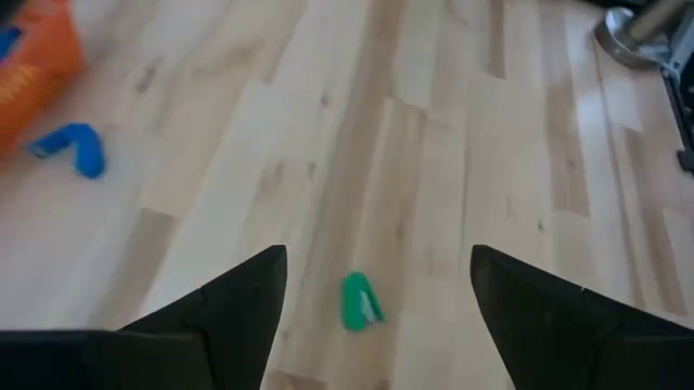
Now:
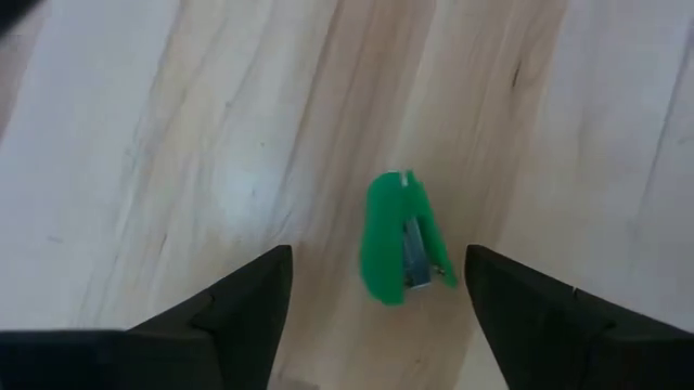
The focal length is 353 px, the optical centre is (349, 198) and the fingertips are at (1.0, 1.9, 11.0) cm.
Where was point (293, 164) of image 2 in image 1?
[307, 274]
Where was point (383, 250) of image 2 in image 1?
[353, 306]
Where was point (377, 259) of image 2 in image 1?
[351, 310]
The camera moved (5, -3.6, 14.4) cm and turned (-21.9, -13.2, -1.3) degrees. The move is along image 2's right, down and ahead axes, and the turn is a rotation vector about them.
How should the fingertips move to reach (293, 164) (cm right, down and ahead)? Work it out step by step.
Match in image 1: (307, 274)
Lens distortion: small
Corrected for the turn = (307, 274) rotated by (21.9, 13.2, 1.3) degrees = (390, 137)
Shift in x = 390 - 293 = 97 px
Pixels from centre = 390 - 349 = 41 px
Depth = (focal length · move right - pixels from centre · move ahead) / shift = (353 · 5 - 41 · 14.4) / 97 = (1765 - 590.4) / 97 = 1174.6 / 97 = 12.1 cm
Right of the camera = (x - centre x) · depth / focal length = (293 - 349) · 12.1 / 353 = -1.9 cm
Down from the camera = (y - centre y) · depth / focal length = (164 - 198) · 12.1 / 353 = -1.2 cm
From the fingertips = (right, down, depth) - fingertips = (-1.9, -1.2, 12.1) - (1.0, 1.9, 11.0) = (-2.9, -3.1, 1.1) cm
Is that point where the fingertips would close? no
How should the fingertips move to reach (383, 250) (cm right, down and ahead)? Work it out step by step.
Match in image 1: (353, 306)
Lens distortion: small
Corrected for the turn = (353, 306) rotated by (21.9, 13.2, 1.3) degrees = (434, 169)
Shift in y = 169 - 250 = -81 px
Pixels from centre = 169 - 198 = -29 px
Depth = (focal length · move down - pixels from centre · move ahead) / shift = (353 · (-3.6) - (-29) · 14.4) / (-81) = (-1270.8 - (-417.6)) / (-81) = -853.2 / (-81) = 10.5 cm
Right of the camera = (x - centre x) · depth / focal length = (383 - 349) · 10.5 / 353 = 1.0 cm
Down from the camera = (y - centre y) · depth / focal length = (250 - 198) · 10.5 / 353 = 1.5 cm
From the fingertips = (right, down, depth) - fingertips = (1.0, 1.5, 10.5) - (1.0, 1.9, 11.0) = (0.0, -0.4, -0.5) cm
Is that point where the fingertips would close? yes
